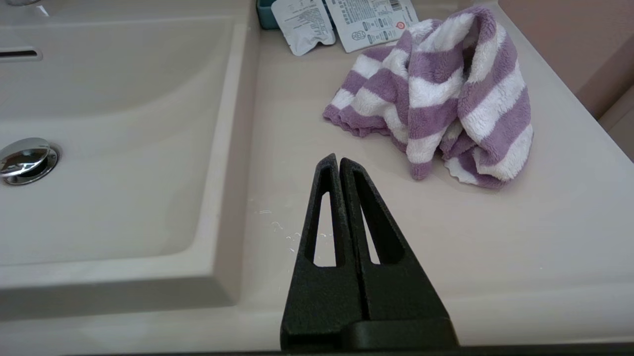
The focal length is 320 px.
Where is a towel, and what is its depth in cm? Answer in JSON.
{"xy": [436, 93], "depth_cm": 26.6}
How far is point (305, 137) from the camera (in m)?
0.341
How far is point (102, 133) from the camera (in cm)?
43.3
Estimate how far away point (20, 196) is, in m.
0.380
